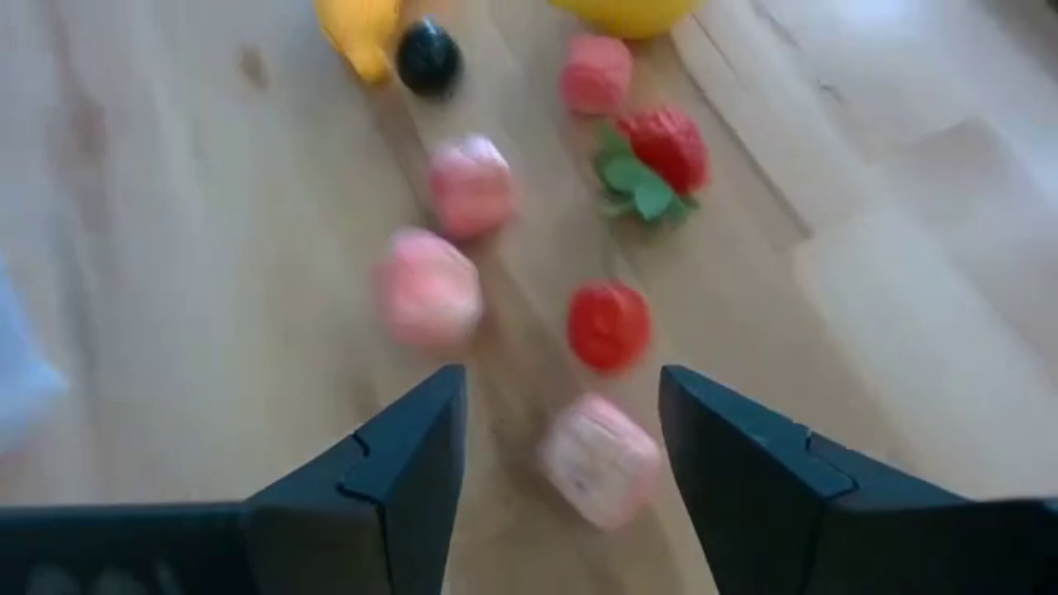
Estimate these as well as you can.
The small red fruit at (658, 129) has a width of 18 millimetres.
Based on the photo, the length of the small red fruit at (658, 129) is estimated at 26 millimetres.
The red cherry at (607, 324) measures 23 millimetres across.
The small red fruit at (658, 129) has a depth from the camera of 155 millimetres.
